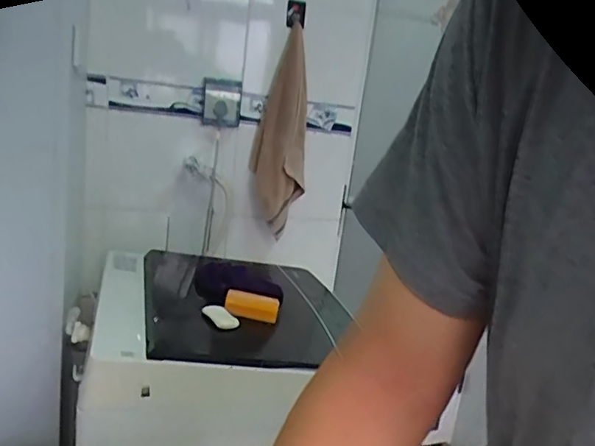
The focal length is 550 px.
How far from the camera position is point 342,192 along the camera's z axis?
1742 mm

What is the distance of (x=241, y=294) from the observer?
1.177 metres

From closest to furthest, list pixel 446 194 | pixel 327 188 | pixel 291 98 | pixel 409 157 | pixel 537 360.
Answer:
pixel 537 360
pixel 446 194
pixel 409 157
pixel 291 98
pixel 327 188

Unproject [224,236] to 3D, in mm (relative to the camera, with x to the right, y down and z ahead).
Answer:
(-207, 38, 1549)

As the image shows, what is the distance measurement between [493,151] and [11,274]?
1.296 meters

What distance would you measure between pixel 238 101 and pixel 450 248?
48.47 inches

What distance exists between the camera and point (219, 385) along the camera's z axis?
1.002 meters

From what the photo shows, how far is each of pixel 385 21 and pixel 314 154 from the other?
52.0 centimetres

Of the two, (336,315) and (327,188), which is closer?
(336,315)

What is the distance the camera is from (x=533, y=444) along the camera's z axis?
0.995 feet

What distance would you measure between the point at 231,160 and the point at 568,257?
1324 millimetres

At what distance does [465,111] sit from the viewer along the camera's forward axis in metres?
0.285

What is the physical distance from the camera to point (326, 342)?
1738 mm

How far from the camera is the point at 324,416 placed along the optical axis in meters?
0.360

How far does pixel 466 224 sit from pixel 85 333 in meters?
0.908

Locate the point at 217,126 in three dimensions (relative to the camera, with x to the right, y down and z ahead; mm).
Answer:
(-214, -260, 1472)

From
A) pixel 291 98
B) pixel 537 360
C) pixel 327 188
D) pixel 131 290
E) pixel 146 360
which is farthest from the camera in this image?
pixel 327 188

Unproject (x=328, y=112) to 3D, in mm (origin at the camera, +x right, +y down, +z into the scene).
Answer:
(87, -317, 1570)

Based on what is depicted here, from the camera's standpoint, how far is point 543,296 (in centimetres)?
26.7

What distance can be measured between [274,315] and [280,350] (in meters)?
0.538

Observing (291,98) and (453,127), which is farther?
(291,98)

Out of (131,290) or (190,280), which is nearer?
(131,290)

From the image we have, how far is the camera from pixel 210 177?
1521 mm
